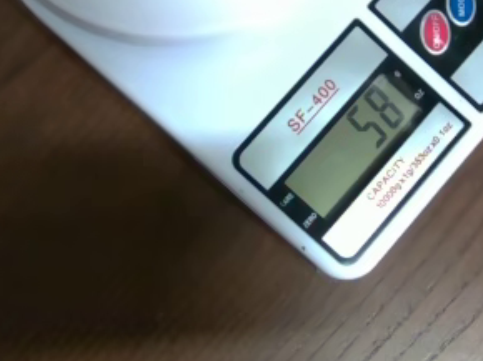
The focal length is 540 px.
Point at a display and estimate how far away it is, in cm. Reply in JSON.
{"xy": [378, 118], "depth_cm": 18.7}
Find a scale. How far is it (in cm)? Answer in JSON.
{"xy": [327, 47], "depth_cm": 18.8}
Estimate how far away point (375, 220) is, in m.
0.184
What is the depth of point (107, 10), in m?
0.179
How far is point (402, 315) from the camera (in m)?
0.194
